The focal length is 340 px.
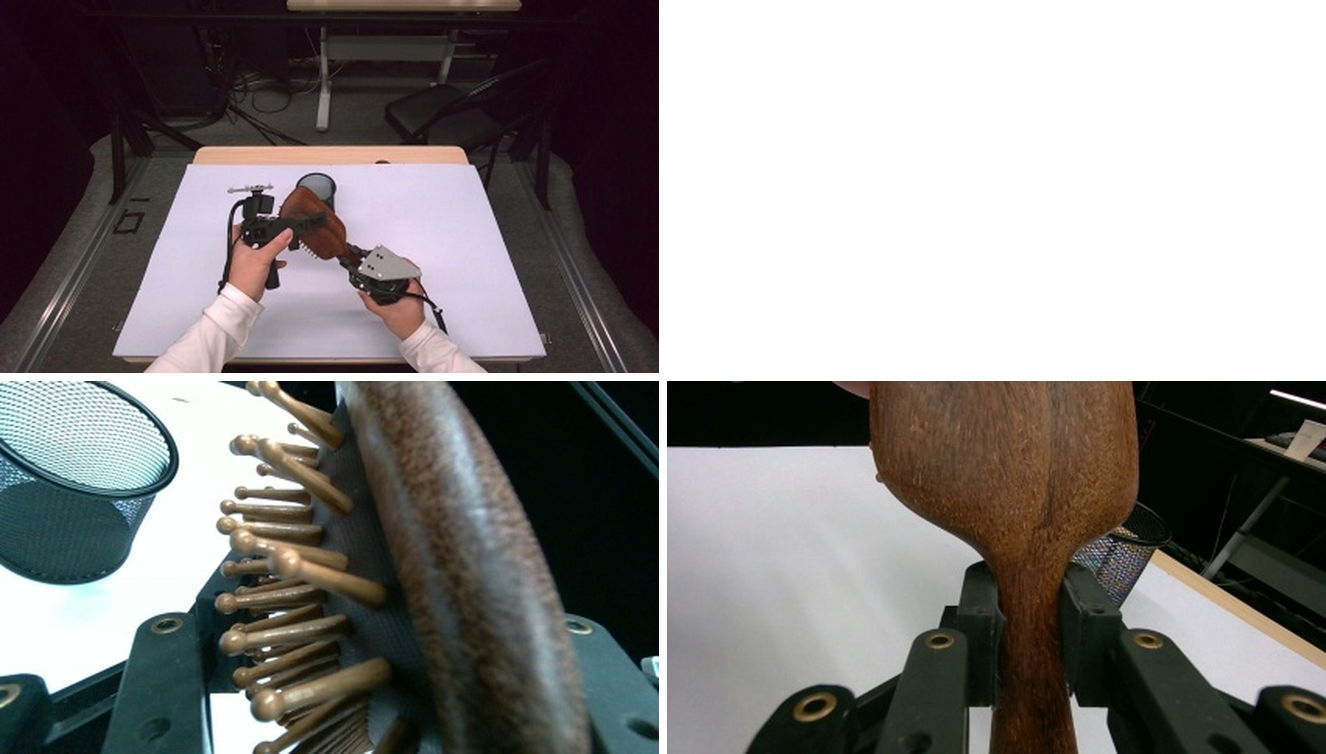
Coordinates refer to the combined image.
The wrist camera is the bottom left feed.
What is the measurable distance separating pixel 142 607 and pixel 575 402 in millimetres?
1212

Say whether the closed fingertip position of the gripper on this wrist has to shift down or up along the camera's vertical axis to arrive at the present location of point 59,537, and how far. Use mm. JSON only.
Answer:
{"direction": "up", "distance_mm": 24}

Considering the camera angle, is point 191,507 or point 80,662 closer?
point 80,662

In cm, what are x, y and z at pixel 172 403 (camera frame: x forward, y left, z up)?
(37.7, 17.8, 18.5)

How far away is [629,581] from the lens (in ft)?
2.768

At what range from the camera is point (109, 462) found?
0.730 feet

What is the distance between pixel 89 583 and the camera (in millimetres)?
229

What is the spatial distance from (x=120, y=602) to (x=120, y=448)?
0.104 metres

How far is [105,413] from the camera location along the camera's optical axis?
20.2cm

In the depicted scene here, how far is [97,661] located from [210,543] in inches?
5.36

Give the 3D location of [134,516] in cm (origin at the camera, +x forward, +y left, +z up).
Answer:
(19.8, 11.5, 3.0)

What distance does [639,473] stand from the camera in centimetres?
85.3

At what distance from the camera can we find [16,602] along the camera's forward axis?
19.8 cm

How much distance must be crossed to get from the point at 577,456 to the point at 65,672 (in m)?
1.207

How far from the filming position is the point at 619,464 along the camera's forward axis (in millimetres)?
887

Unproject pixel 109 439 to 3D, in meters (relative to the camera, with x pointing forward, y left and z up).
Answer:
(0.212, 0.139, 0.082)

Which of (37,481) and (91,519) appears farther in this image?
(91,519)

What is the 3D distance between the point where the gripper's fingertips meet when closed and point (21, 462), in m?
0.155

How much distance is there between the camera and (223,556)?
314mm

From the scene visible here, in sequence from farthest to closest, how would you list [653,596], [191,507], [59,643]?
[653,596]
[191,507]
[59,643]

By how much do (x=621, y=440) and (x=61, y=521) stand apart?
46.93 inches

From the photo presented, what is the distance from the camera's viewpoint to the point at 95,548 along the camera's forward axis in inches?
7.96

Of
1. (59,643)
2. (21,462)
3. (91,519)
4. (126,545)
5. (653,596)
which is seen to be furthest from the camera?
(653,596)

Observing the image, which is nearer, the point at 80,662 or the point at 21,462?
the point at 21,462

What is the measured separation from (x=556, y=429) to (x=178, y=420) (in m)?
1.076

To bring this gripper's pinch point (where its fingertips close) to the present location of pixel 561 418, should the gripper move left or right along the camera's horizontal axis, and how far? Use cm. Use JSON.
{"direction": "right", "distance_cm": 67.6}

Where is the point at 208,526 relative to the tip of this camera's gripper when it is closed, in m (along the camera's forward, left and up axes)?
(0.208, 0.124, 0.047)
